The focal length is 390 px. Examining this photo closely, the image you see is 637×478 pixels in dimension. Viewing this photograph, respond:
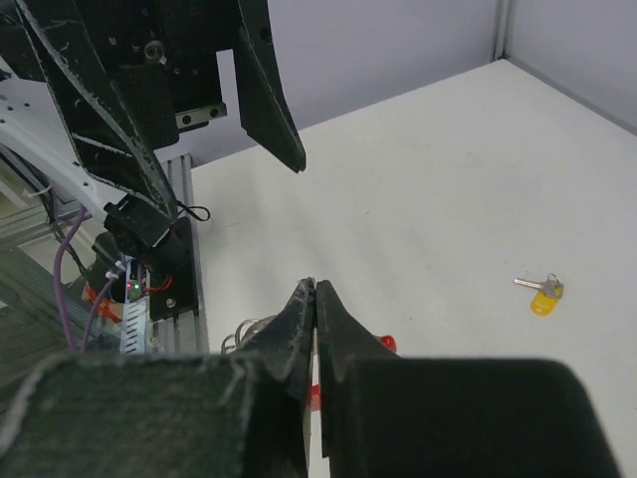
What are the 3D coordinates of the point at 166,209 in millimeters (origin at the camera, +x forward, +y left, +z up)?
(193, 77, 16)

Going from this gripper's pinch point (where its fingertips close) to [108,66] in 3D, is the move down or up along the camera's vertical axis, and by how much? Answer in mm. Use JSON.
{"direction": "up", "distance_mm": 104}

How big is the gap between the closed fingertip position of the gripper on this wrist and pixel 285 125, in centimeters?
11.1

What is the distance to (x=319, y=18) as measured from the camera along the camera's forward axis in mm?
718

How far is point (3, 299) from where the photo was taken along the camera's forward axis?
789 mm

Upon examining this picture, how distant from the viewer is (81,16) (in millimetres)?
172

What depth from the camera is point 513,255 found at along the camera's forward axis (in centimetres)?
49.9

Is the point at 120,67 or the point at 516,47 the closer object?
the point at 120,67

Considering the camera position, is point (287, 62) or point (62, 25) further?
point (287, 62)

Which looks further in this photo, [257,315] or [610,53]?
[610,53]

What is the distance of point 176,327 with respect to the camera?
0.54 metres

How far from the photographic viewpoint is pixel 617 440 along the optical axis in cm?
34.9

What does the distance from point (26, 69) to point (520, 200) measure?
0.58 meters

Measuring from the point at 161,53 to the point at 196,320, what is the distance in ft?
1.30

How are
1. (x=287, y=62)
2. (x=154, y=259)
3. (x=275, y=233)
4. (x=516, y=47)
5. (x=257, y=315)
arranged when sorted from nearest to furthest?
1. (x=257, y=315)
2. (x=154, y=259)
3. (x=275, y=233)
4. (x=287, y=62)
5. (x=516, y=47)

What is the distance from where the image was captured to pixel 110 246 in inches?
29.41

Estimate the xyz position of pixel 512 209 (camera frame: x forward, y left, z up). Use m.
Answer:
(0.547, -0.273, 0.046)

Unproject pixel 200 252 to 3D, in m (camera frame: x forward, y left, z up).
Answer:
(0.624, 0.193, -0.017)

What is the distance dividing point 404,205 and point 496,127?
0.24m

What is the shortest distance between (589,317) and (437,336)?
167 millimetres

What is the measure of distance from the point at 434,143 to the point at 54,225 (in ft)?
2.48

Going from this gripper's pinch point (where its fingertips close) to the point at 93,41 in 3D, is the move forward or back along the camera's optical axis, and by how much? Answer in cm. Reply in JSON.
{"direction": "forward", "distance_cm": 2.9}

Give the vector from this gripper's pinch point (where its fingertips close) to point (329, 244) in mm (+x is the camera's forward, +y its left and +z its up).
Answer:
(427, -16, 14)

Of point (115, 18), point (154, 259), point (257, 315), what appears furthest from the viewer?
point (154, 259)

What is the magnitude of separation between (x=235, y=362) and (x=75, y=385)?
13 millimetres

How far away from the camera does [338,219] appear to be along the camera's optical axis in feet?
1.99

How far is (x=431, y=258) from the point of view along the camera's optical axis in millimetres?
522
